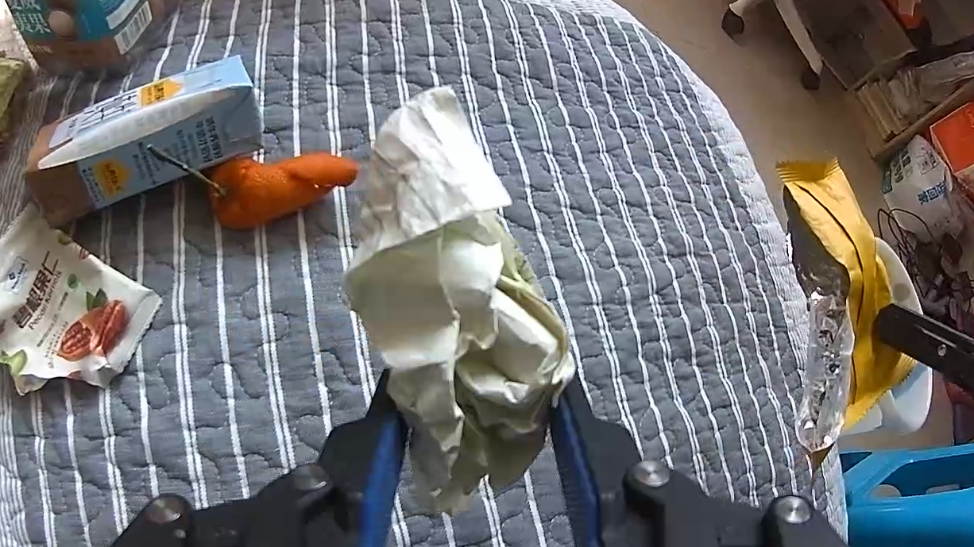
With the crumpled white paper wad as the reference, the orange peel lies to the left in the picture.
With respect to the wrapper, the crumpled white paper wad is positioned to the left in the frame.
The side of the image the blue carton at (158, 144) must move toward to reach the wrapper is the right.
Pushing the crumpled white paper wad to the orange peel moves it, in depth from the camera, farther
Camera depth of the crumpled white paper wad relative to the wrapper: closer.
Vertical direction in the photo, the blue carton at (158, 144) to the wrapper: down.
Considering only the image's vertical axis, the way the blue carton at (158, 144) lies from the crumpled white paper wad is up.
